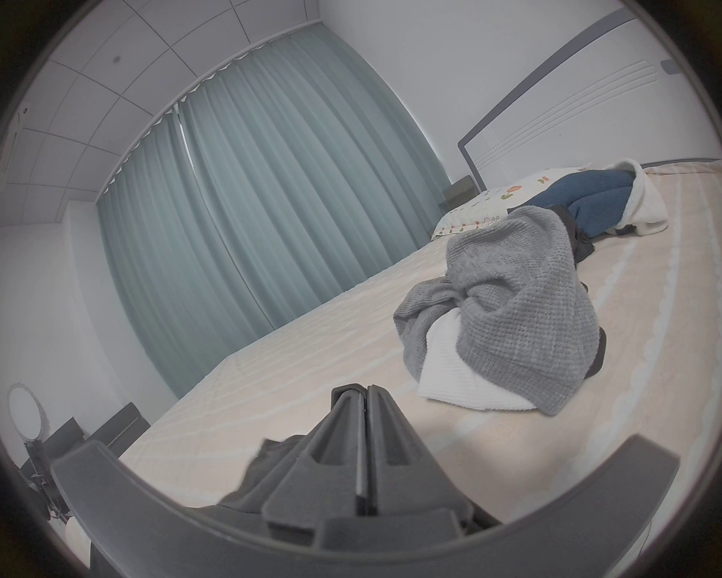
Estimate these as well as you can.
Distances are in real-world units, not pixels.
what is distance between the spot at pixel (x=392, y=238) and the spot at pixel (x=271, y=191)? 0.92 metres
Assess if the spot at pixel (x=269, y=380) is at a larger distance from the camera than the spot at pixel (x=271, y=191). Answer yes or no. no
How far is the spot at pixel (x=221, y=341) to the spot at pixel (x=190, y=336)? 0.36 metres
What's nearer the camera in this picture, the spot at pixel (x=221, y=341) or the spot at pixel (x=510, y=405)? the spot at pixel (x=510, y=405)
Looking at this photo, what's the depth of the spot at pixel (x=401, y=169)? 1.26 metres
